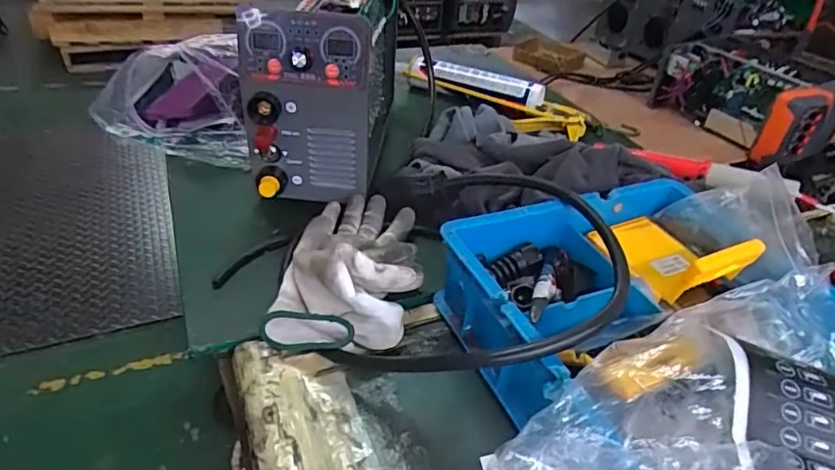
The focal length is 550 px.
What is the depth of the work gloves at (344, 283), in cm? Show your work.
Endpoints: (282, 277), (424, 277)
Physical size ≈ 12.7 cm
Size in pixels = 424 - 282 = 142 px
Depth = focal length × physical size / size in pixels = 550 × 12.7 / 142 = 49.2 cm
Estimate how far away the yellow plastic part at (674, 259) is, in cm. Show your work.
Endpoints: (611, 227), (761, 256)
Physical size ≈ 13.7 cm
Size in pixels = √((761 - 611)² + (256 - 227)²) = 153 px
Depth = focal length × physical size / size in pixels = 550 × 13.7 / 153 = 49.2 cm
